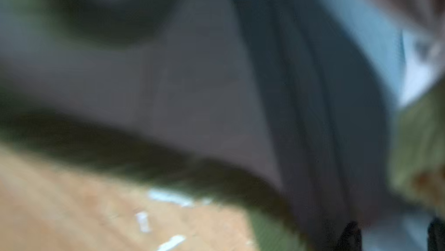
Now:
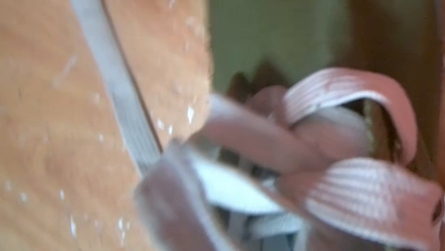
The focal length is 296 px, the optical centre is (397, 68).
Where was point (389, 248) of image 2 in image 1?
moved
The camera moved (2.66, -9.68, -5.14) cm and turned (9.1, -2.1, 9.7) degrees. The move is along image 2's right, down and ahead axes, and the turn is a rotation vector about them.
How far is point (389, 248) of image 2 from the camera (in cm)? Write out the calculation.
Same point in image 1: it moved, so can't triangulate
Depth ~ 6.6 cm
